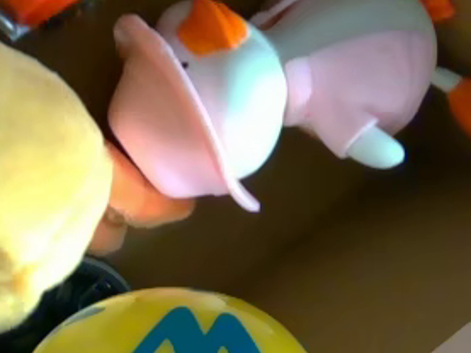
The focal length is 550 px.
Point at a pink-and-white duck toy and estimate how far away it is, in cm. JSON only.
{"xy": [322, 67], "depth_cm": 15.7}
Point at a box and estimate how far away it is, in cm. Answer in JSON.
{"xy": [417, 262], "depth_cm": 17.9}
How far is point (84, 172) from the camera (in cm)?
13.6
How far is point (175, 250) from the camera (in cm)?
21.3
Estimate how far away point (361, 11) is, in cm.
15.8
